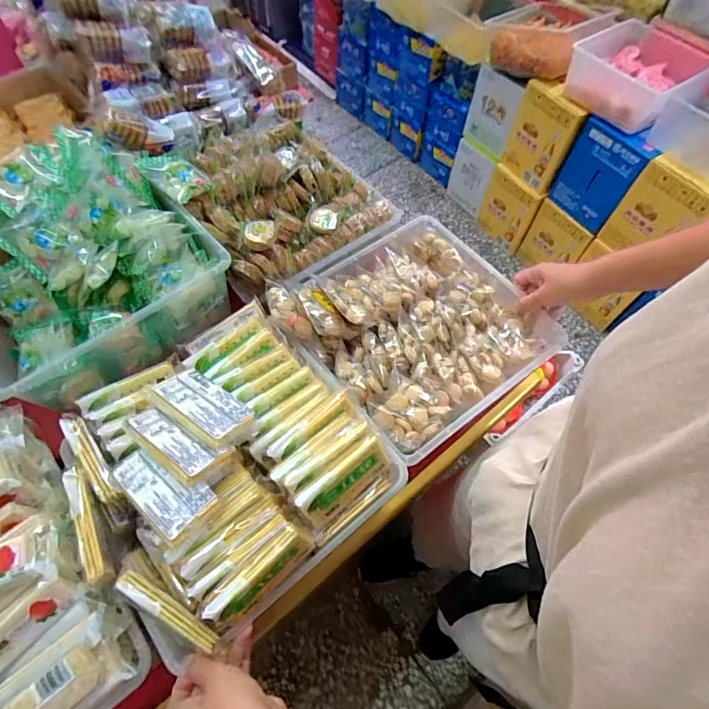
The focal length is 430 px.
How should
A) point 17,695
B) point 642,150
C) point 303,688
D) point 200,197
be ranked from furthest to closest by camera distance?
point 642,150 > point 303,688 > point 200,197 > point 17,695

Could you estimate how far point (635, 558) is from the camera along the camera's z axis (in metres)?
0.185

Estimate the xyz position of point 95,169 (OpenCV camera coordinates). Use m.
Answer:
(-0.326, -0.232, 0.538)

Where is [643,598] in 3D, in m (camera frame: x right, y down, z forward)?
(0.117, 0.099, 0.174)

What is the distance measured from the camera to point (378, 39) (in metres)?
2.019

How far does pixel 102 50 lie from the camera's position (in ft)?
2.011

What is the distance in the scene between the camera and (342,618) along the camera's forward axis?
1121 mm

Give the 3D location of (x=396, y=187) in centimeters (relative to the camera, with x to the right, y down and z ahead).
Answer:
(20.5, -81.4, 209.0)

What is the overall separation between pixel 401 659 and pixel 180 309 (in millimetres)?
1063

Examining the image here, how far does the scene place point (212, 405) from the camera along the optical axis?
1.473ft

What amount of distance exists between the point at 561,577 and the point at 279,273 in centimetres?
46.6

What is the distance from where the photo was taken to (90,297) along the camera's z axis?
52.5cm

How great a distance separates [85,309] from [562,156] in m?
1.510

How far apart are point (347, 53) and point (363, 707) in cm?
271.5

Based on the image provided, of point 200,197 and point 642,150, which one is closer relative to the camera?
point 200,197

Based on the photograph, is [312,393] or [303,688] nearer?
[312,393]

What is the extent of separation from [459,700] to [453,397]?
945 millimetres

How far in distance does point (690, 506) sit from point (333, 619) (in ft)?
3.787

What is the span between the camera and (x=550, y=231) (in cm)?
163.7

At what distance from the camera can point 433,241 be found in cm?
66.1

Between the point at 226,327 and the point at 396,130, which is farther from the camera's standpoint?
the point at 396,130

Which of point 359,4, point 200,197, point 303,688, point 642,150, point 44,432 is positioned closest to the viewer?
point 44,432

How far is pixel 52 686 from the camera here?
350mm
